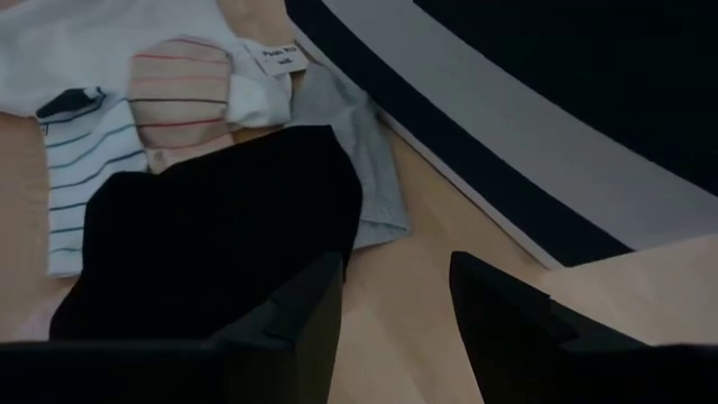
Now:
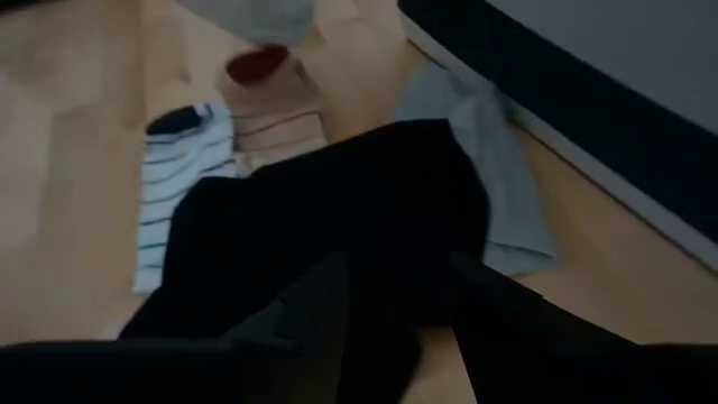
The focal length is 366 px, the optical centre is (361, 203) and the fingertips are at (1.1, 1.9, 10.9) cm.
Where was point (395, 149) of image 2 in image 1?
[291, 152]
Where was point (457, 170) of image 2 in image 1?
[338, 167]
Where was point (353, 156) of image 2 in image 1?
[259, 160]
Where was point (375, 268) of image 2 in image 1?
[280, 247]
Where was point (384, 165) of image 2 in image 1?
[283, 166]
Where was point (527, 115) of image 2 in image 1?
[392, 119]
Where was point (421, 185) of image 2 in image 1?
[312, 180]
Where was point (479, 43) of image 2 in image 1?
[354, 59]
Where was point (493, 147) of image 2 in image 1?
[366, 145]
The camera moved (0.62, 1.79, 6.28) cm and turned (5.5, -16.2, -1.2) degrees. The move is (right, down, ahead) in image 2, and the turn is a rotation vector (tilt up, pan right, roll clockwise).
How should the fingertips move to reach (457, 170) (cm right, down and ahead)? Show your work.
In image 1: (338, 167)
Lens distortion: small
Without the rotation = (338, 167) rotated by (-5.5, 16.2, 1.2) degrees = (443, 203)
Disparity in y = 203 − 170 = 33 px
Pixels from centre = 203 − 203 = 0 px
Depth = (focal length × move down − pixels from centre × move ahead) ÷ disparity = (366 × 1.79 − 0 × 6.28) ÷ 33 = (655.14 − 0) ÷ 33 = 655.14 ÷ 33 = 19.9 cm
Right of the camera = (x − centre x) × depth ÷ focal length = (457 − 361) × 19.9 ÷ 366 = 5.2 cm
Down from the camera = (y − centre y) × depth ÷ focal length = (170 − 203) × 19.9 ÷ 366 = -1.8 cm
From the fingertips = (right, down, depth) − fingertips = (5.2, -1.8, 19.9) − (1.1, 1.9, 10.9) = (4.1, -3.7, 9.0) cm
Would the fingertips close on that exact spot? no
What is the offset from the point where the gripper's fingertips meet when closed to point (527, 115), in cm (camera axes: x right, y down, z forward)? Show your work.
In image 1: (392, 119)
Lens distortion: small
Without the rotation = (392, 119) rotated by (-5.5, 16.2, 1.2) degrees = (502, 153)
Disparity in y = 153 − 115 = 38 px
Pixels from centre = 153 − 203 = -50 px
Depth = (focal length × move down − pixels from centre × move ahead) ÷ disparity = (366 × 1.79 − (-50) × 6.28) ÷ 38 = (655.14 − (-314)) ÷ 38 = 969.14 ÷ 38 = 25.5 cm
Right of the camera ≈ 11.7 cm
Down from the camera ≈ -6.3 cm
From the fingertips = (right, down, depth) − fingertips = (11.7, -6.3, 25.5) − (1.1, 1.9, 10.9) = (10.6, -8.2, 14.6) cm
Would the fingertips close on that exact spot? no
